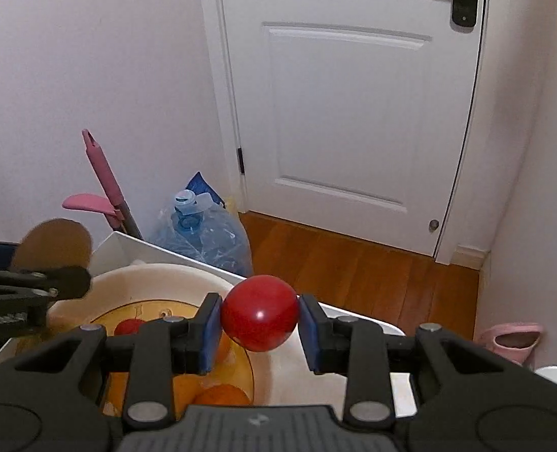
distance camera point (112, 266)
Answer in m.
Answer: 0.33 meters
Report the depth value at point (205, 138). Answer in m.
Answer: 1.26 meters
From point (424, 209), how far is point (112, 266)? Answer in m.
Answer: 1.09 meters
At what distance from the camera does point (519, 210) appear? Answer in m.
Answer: 0.90 meters
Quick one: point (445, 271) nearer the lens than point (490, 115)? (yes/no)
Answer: no
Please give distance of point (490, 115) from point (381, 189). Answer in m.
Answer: 0.45 meters
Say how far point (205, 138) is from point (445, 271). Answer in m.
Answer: 0.98 meters
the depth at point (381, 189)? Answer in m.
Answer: 1.23 meters
